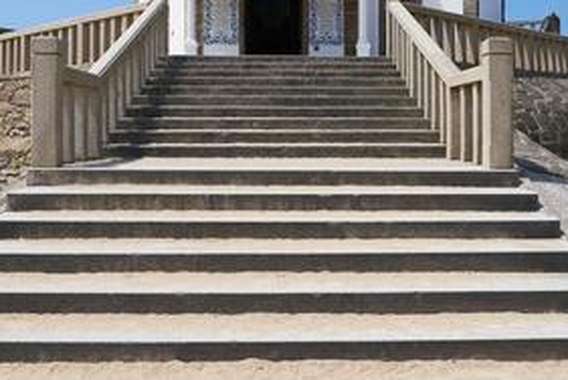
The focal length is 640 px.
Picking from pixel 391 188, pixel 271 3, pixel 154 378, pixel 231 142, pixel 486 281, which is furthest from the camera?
pixel 271 3

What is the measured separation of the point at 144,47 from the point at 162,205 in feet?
15.6

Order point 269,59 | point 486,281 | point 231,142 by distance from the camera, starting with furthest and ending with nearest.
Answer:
point 269,59 → point 231,142 → point 486,281

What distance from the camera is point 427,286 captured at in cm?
503

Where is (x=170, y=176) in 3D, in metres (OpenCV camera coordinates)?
(-1.16, -0.16, 6.64)

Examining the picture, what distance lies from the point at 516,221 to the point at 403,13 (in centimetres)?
553

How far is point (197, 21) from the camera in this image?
16855mm

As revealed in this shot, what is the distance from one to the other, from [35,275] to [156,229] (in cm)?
105

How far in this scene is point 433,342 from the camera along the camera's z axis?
446 cm

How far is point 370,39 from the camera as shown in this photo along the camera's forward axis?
16.6m

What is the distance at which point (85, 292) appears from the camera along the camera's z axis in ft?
16.0

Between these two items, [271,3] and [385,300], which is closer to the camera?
[385,300]

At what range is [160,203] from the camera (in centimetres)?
612

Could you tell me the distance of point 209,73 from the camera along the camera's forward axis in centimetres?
1080

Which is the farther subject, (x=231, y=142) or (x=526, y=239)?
(x=231, y=142)

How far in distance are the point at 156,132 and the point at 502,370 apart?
5437 mm

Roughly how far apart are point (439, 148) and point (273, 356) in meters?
4.20

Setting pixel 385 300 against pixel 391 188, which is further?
pixel 391 188

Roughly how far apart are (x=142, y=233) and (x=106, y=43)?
6238mm

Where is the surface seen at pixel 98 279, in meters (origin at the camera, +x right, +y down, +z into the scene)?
(-1.44, 0.67, 5.14)

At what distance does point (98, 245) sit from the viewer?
5.52 metres

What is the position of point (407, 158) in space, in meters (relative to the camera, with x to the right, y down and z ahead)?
(1.48, -0.40, 7.72)

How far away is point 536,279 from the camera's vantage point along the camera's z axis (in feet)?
17.0
